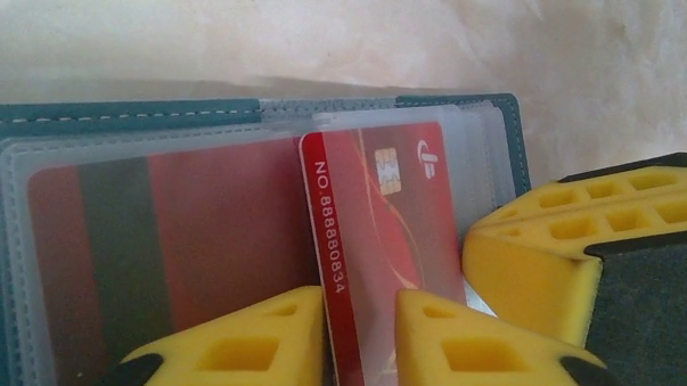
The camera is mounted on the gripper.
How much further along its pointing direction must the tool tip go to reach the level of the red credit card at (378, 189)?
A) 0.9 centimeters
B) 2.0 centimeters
B

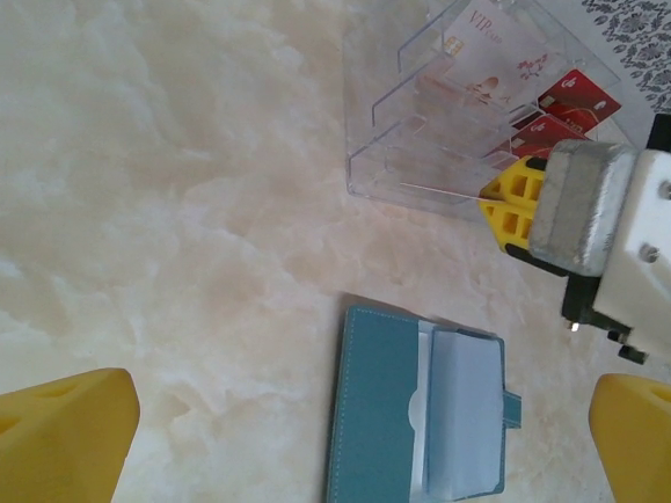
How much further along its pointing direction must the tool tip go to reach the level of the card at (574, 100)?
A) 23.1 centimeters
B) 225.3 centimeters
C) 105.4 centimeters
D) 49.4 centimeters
A

